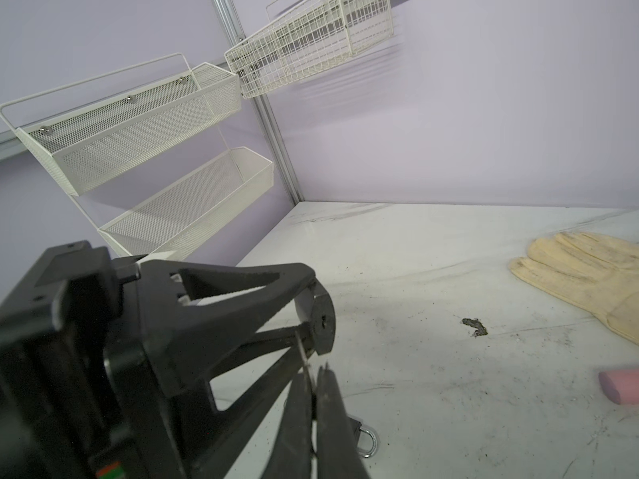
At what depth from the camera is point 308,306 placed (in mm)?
132

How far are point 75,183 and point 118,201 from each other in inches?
5.95

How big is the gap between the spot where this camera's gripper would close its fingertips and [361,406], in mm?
279

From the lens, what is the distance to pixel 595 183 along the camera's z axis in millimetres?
447

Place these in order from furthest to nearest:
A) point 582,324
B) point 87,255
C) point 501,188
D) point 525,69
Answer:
point 501,188
point 525,69
point 582,324
point 87,255

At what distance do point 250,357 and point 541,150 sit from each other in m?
0.55

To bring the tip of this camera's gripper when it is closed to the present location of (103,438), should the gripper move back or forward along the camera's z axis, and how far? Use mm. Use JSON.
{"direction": "back", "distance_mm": 22}

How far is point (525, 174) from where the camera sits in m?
0.49

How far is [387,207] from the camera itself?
0.65 m

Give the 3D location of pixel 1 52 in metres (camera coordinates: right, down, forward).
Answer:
(-0.463, -0.254, 0.368)

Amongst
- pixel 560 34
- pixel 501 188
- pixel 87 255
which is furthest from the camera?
pixel 501 188

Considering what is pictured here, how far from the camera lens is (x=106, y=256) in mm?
92

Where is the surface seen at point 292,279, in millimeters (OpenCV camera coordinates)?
(-13, 18, 128)

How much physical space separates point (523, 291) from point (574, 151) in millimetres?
243

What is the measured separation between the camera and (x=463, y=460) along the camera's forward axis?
0.27m

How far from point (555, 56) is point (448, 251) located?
0.30 meters

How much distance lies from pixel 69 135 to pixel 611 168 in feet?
2.83

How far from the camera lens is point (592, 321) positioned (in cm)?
32.3

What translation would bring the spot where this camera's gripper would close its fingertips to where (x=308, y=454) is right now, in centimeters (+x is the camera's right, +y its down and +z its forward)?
(0.1, 0.0, -3.1)

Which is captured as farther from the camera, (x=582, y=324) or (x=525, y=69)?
(x=525, y=69)

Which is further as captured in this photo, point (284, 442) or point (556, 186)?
point (556, 186)

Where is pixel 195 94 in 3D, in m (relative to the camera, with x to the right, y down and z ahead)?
(-0.211, -0.231, 0.444)

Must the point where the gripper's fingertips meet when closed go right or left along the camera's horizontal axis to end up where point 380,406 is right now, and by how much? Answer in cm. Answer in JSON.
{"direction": "right", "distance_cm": 7.5}

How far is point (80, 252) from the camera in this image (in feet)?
0.30

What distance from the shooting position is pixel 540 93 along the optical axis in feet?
1.37

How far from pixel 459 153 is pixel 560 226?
0.659 feet

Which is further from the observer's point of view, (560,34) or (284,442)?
(560,34)
